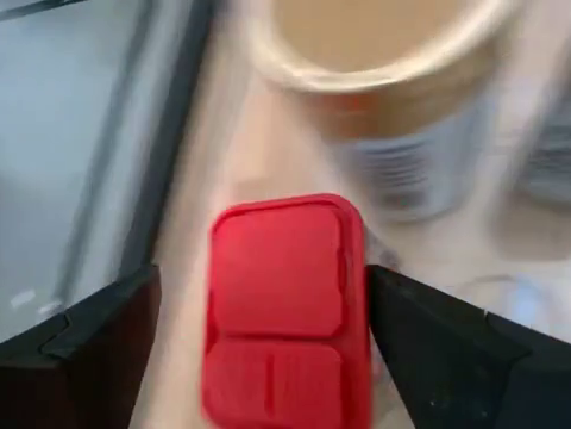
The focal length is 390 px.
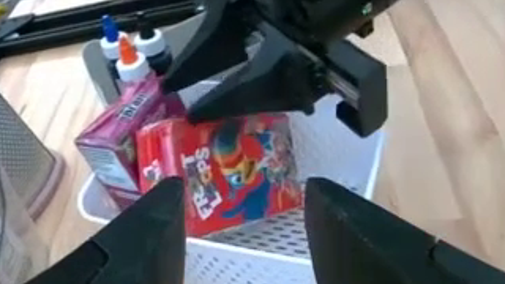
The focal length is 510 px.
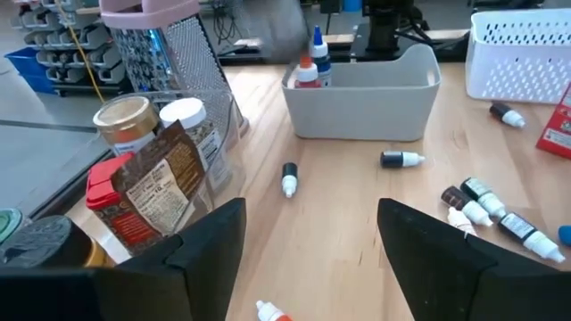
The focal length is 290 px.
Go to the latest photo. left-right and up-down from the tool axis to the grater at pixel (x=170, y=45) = 144 mm left, 70 mm up
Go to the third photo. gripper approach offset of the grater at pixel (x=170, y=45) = 253 mm
